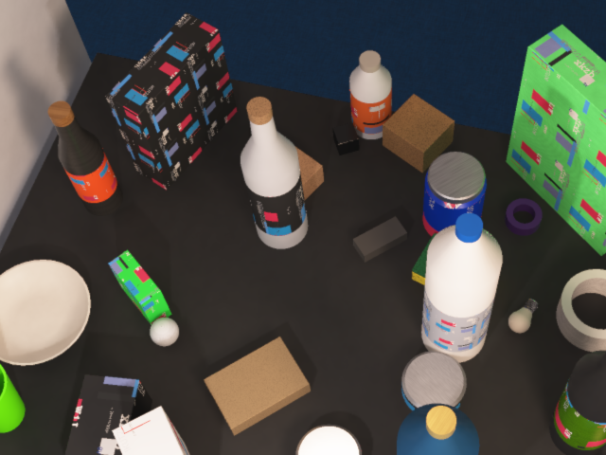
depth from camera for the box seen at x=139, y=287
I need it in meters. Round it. 1.3
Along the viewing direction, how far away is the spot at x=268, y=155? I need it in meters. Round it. 1.3
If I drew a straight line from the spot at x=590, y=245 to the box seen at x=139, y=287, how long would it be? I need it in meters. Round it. 0.6
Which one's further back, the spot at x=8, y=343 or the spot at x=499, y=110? spot at x=499, y=110
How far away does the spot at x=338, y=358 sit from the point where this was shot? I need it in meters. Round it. 1.4
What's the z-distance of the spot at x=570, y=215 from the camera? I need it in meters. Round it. 1.4
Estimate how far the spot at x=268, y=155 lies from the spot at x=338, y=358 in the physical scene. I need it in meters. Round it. 0.3
